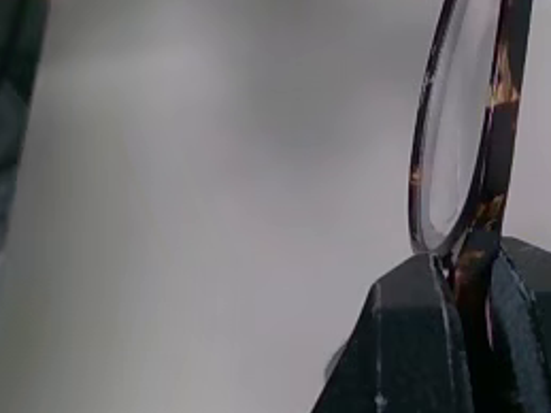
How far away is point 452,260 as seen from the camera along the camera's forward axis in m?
0.09

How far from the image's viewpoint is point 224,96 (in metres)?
0.35

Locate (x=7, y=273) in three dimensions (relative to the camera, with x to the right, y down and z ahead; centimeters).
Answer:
(-9.5, 2.4, 31.7)

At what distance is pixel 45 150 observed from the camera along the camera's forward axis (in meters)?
0.36

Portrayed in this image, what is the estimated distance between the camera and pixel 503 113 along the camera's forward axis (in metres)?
0.09

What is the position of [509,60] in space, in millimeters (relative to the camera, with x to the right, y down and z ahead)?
(25, -16, 88)

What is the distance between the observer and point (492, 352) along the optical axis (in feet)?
0.26

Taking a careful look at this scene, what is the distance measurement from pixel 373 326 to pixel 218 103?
0.28m

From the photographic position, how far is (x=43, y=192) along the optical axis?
0.34m

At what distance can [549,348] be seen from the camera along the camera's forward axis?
0.07 m

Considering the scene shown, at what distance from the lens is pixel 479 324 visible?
3.32 inches

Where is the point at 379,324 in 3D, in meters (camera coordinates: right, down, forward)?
(0.009, 0.010, 0.074)

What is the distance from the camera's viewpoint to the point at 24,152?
0.37 m
